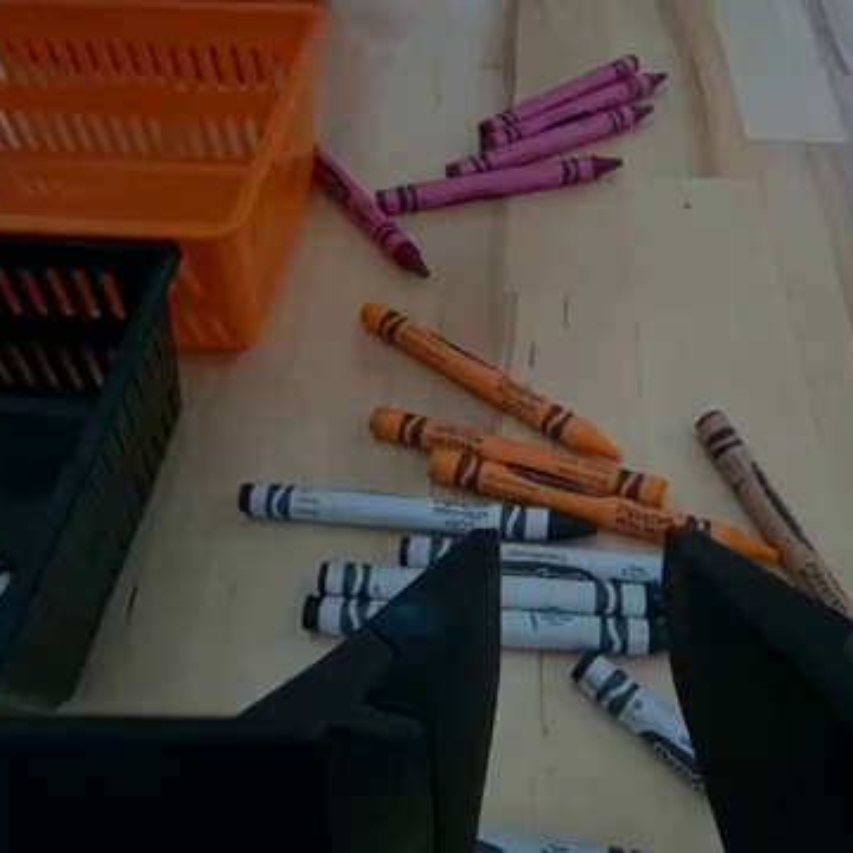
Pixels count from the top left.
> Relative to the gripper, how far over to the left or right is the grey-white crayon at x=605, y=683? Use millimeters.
Right: 10 millimeters
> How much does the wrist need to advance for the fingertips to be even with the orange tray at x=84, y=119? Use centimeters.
20.2 centimeters
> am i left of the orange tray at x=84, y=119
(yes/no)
No
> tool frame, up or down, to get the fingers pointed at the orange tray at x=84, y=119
Up
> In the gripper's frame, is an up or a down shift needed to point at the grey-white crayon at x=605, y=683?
Down
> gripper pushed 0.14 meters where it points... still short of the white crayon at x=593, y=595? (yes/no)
No
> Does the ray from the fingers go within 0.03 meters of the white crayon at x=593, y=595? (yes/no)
No
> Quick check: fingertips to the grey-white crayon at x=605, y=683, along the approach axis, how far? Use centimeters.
4.6 centimeters
